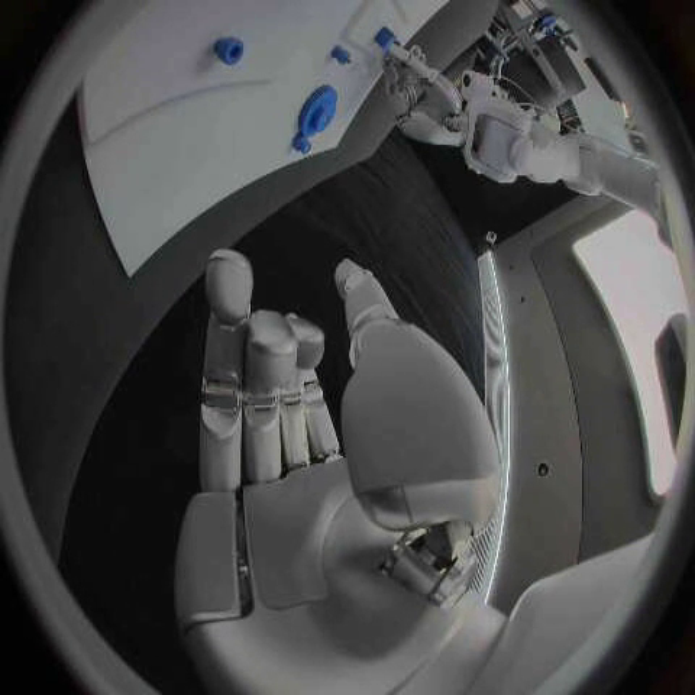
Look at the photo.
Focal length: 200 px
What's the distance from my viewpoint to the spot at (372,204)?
~108.7 centimeters

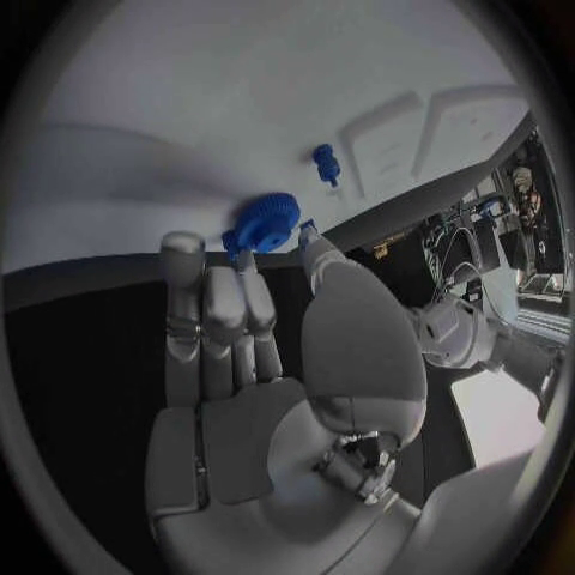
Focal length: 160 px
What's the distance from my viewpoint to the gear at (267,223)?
~12.5 centimeters

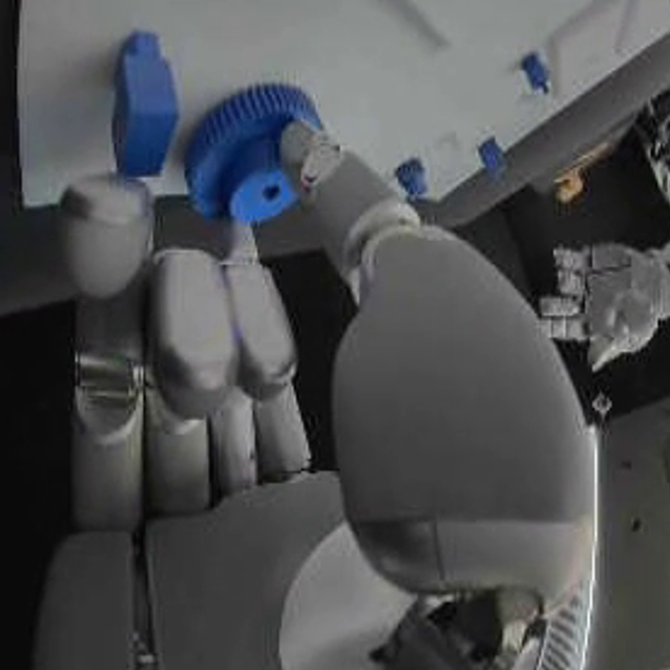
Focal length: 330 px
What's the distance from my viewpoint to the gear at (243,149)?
~11.3 centimeters

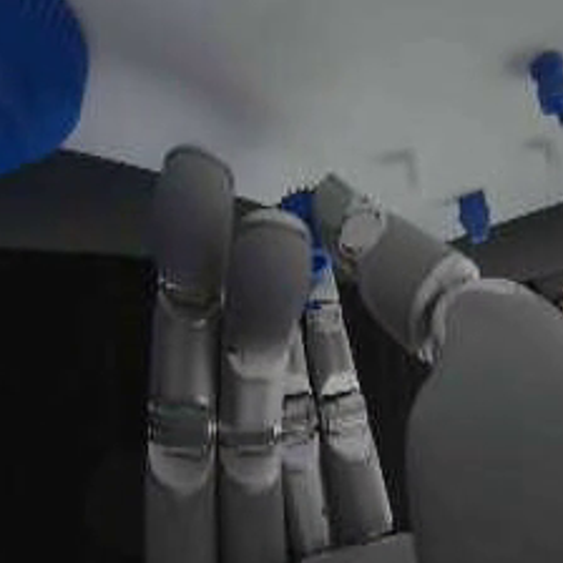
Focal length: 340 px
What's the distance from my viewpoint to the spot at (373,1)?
~8.1 centimeters

